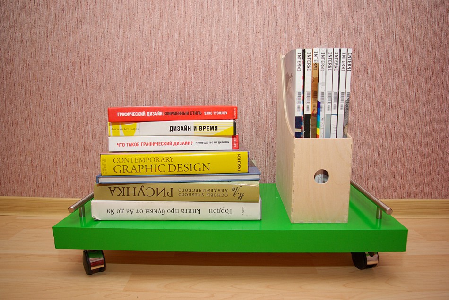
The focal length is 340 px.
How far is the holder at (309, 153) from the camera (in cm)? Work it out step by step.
Opposite edges: (279, 55), (346, 222)
Real span: about 36.1 cm
Span in the image = sqrt((346 - 279)^2 + (222 - 55)^2) = 180 px
Depth = focal length * real span / span in the image = 340 * 36.1 / 180 = 68.2 cm
